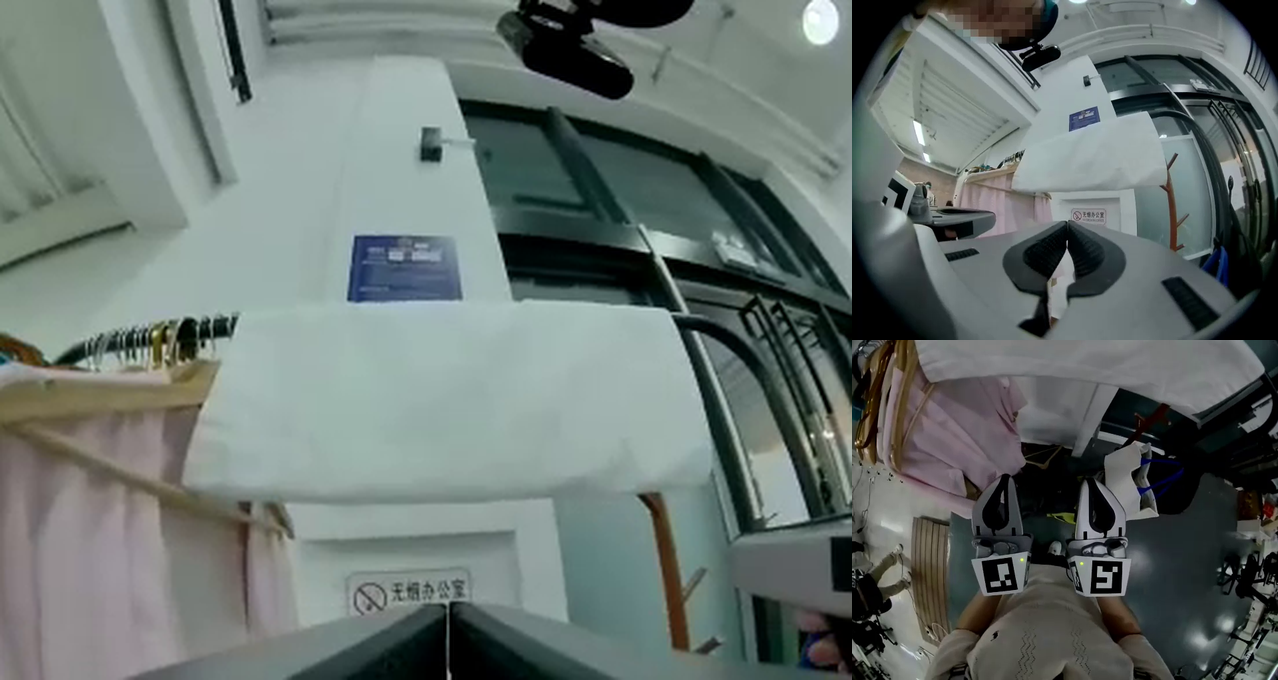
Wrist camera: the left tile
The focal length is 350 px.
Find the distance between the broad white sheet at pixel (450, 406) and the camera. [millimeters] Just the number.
310
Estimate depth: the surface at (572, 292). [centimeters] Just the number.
163.4
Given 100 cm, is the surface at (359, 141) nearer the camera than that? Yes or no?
no
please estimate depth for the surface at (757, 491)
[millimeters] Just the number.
946
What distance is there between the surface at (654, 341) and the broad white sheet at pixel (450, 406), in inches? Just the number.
10.4
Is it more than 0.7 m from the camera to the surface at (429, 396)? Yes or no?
no
